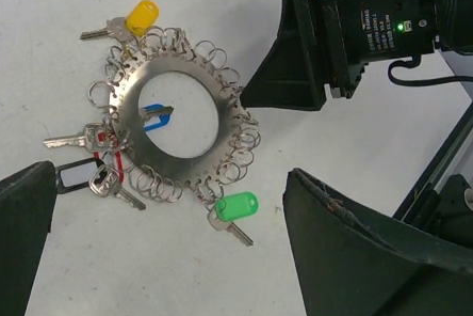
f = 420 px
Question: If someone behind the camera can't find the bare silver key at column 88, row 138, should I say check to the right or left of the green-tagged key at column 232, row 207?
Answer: Left.

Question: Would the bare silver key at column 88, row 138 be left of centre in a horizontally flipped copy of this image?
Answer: No.

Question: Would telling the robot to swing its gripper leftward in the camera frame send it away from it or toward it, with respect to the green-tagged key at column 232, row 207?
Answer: Away from it.

